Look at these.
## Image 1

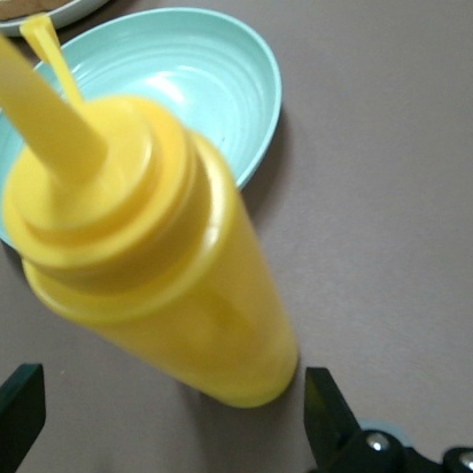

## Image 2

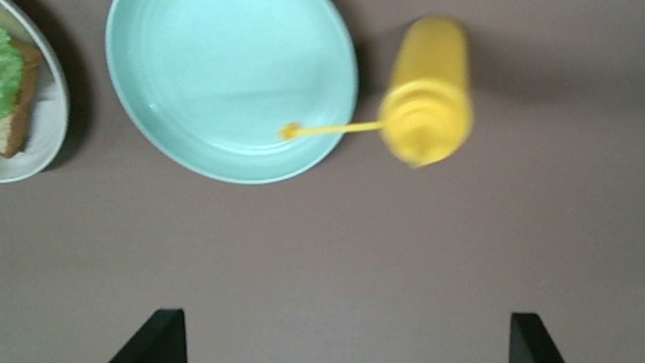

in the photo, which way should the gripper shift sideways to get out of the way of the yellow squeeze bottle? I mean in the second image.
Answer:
left
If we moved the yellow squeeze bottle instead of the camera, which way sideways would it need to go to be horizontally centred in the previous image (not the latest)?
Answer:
right
